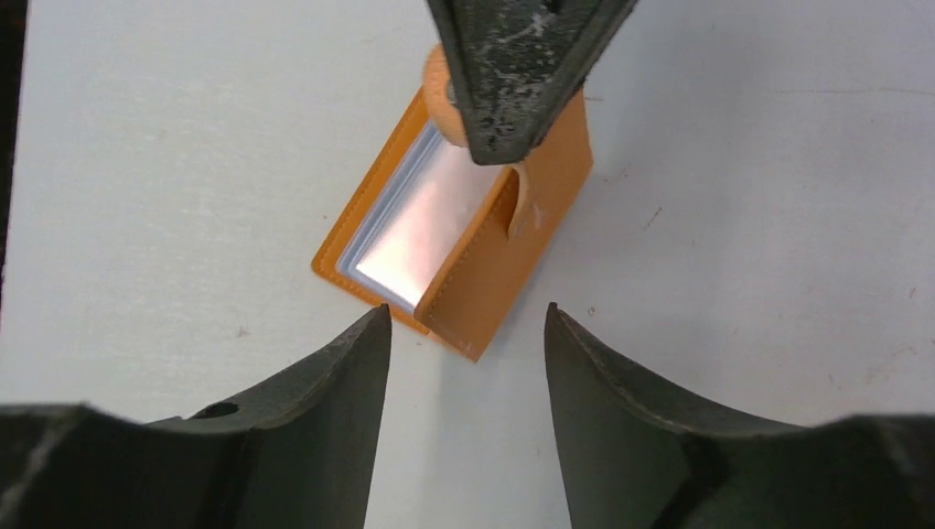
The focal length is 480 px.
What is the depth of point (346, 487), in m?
0.100
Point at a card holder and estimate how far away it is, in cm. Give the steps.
Location: (445, 225)
Opposite edges: (385, 145), (549, 243)
Span in pixels = √((549 - 385)² + (243 - 145)²) = 191 px
Physical span ≈ 8.5 cm
Depth = focal length · physical span / span in pixels = 480 · 8.5 / 191 = 21.4 cm
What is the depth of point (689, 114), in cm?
24.6
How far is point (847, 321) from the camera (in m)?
0.275
